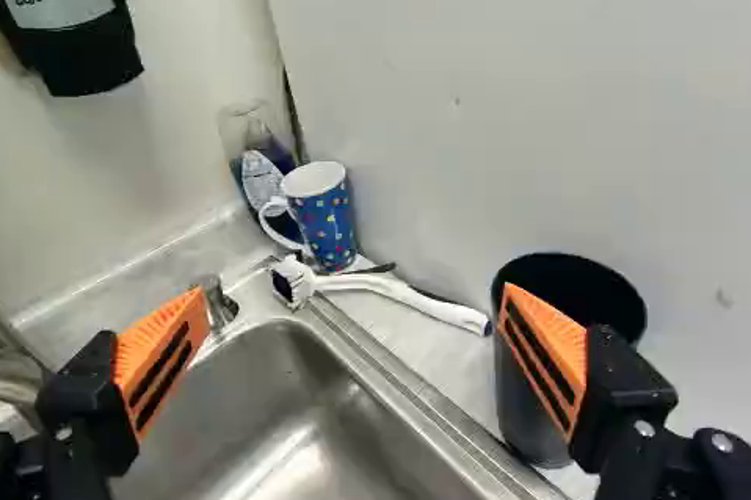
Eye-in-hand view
For a two-finger grasp, how wide is the blue dotted cup located at (315, 188), in m? Round it. Use a full sentence.
The real-world width of the blue dotted cup located at (315, 188) is close to 0.13 m.
Need depth of the white-handled brush from the camera. [m] Round it. Use a full sentence.
The image puts the white-handled brush at a depth of 0.48 m.
Work out which of the black cup located at (588, 290) and the blue dotted cup located at (315, 188) is closer to the camera. Use a full sentence.
When the black cup located at (588, 290) and the blue dotted cup located at (315, 188) are compared by distance to the camera, the closer is the black cup.
